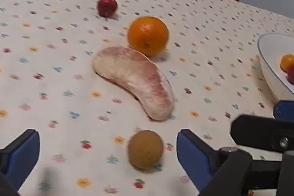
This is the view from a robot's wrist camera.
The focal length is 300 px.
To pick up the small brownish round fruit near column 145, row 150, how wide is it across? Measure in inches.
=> Roughly 1.0 in.
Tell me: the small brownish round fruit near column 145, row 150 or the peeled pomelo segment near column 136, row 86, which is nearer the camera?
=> The small brownish round fruit.
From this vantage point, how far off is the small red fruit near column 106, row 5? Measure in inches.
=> Roughly 14.4 in.
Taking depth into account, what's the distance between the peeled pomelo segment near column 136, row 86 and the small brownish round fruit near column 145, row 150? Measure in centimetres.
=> Roughly 7.5 cm.
